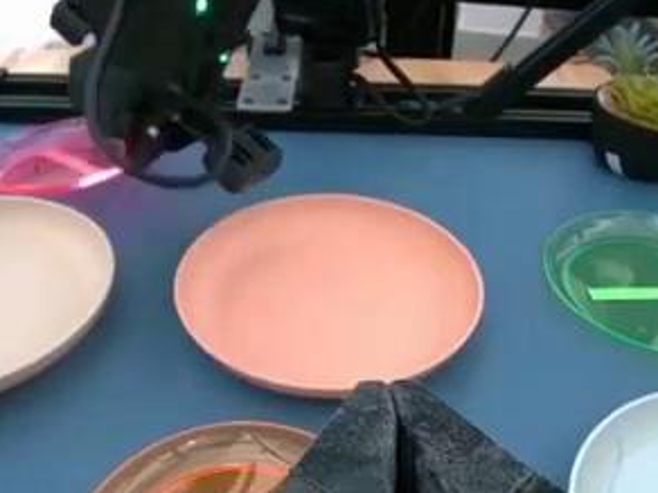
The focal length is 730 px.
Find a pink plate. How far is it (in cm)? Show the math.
Pixel: (330, 282)
Edges: (187, 328), (471, 257)
Span in the image = sqrt((471 - 187)**2 + (328 - 257)**2) = 293 px
Real span ~ 19.2 cm
Distance from the camera = focal length * real span / span in the image = 730 * 19.2 / 293 = 47.8 cm
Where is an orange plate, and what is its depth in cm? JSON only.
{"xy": [190, 489], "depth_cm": 37.1}
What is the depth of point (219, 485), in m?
0.37
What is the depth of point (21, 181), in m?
0.60
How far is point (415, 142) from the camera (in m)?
0.67
